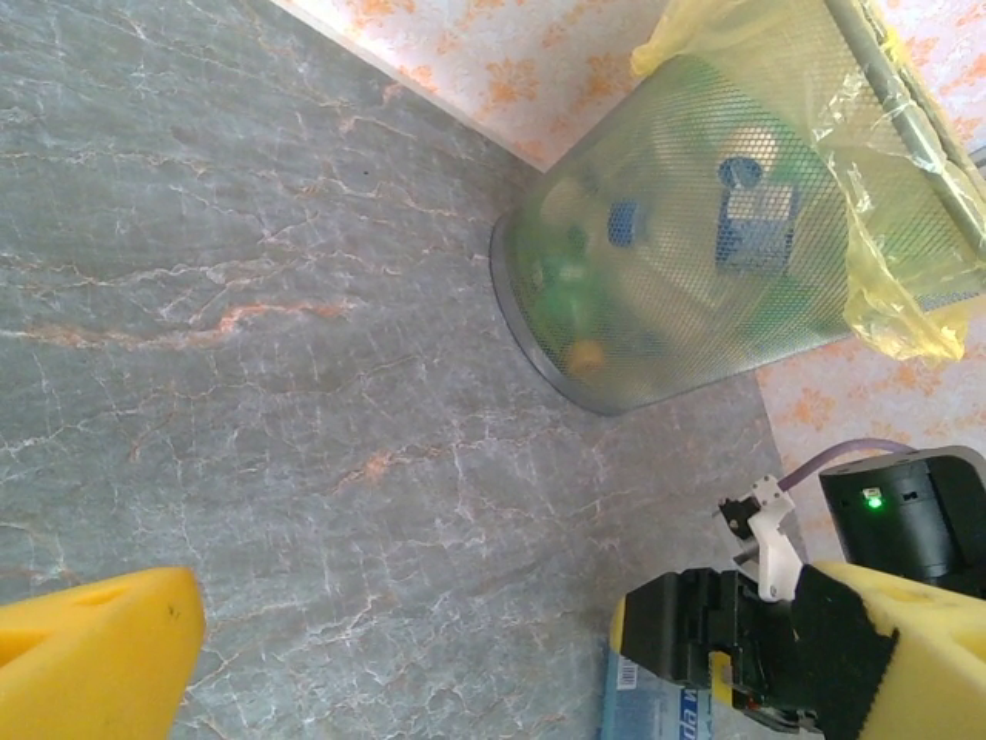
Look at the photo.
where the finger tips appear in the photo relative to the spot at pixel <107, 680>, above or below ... Above.
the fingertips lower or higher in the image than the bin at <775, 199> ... Lower.
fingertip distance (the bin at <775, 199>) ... 30.9 cm.
